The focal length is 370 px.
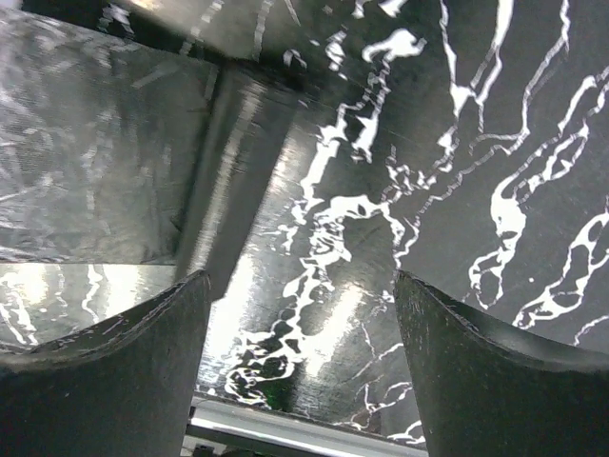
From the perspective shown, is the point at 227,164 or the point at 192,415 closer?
the point at 227,164

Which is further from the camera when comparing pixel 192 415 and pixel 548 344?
pixel 192 415

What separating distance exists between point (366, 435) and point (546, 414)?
0.313 meters

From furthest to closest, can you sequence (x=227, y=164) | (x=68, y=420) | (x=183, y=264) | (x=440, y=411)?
1. (x=183, y=264)
2. (x=227, y=164)
3. (x=440, y=411)
4. (x=68, y=420)

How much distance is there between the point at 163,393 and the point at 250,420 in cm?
26.4

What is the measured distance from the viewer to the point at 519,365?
62 mm

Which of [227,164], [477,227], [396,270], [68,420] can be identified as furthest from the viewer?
[396,270]

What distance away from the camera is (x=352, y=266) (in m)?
0.218

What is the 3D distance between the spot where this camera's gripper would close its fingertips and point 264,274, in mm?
81

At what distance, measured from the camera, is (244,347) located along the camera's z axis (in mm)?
268

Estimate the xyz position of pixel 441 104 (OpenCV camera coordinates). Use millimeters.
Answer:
(58, -56, 163)

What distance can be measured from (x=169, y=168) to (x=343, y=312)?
147 mm

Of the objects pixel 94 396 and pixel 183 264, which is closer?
pixel 94 396

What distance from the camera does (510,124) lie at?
165mm

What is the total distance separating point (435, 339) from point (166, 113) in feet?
0.373

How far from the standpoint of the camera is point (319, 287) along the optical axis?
0.752 feet

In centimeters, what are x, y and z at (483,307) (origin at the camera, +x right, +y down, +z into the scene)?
(11.0, 4.7, 23.1)

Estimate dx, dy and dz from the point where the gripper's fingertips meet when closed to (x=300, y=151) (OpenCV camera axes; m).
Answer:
(-0.002, -0.058, 0.030)

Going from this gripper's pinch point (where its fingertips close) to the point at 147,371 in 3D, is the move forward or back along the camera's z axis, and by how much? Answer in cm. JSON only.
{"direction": "back", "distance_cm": 6.0}

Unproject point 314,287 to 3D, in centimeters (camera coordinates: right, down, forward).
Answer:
(0.4, 3.3, 22.9)

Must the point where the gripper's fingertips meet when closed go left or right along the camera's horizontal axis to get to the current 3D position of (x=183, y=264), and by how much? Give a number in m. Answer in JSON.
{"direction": "left", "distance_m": 0.052}

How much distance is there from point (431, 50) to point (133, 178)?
5.02 inches

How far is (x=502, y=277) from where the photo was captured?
21.6 centimetres

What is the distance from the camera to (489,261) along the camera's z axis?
210 mm

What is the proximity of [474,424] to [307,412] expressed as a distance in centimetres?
26.2

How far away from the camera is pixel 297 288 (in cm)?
23.1

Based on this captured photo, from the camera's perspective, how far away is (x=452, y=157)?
0.176 meters
